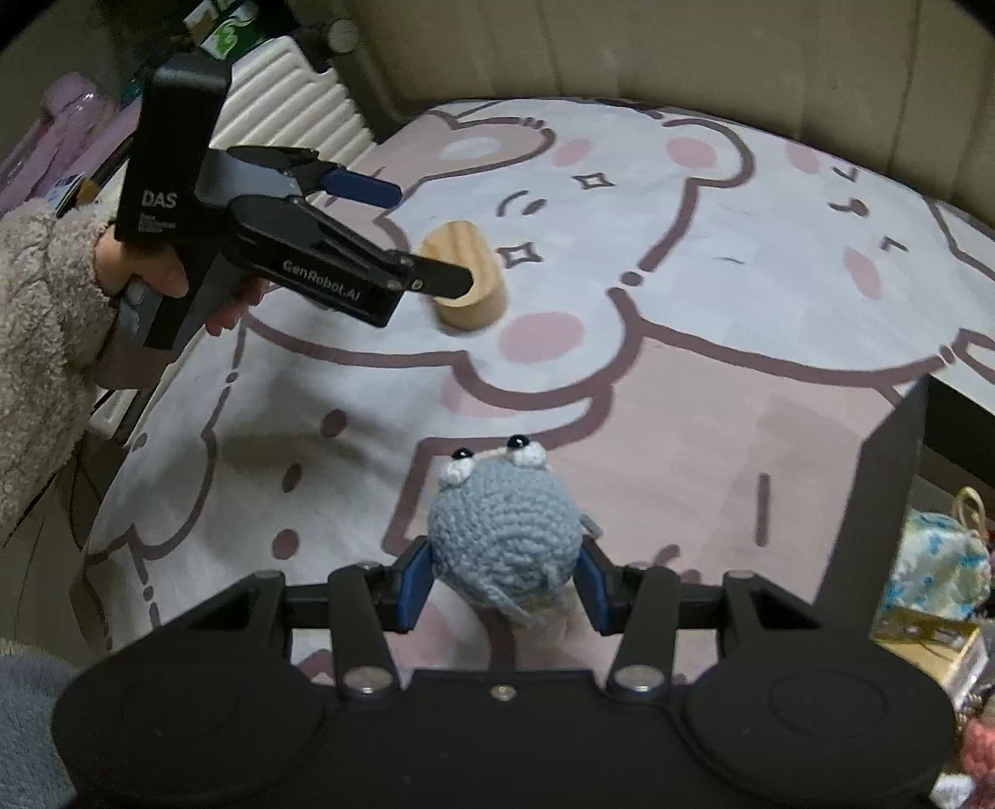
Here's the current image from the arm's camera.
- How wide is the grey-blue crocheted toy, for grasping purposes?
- ~4.4cm
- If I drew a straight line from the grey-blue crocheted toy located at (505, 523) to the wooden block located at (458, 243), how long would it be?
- ~23.8cm
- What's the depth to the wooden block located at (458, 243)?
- ~29.6cm
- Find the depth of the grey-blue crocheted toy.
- ~11.5cm
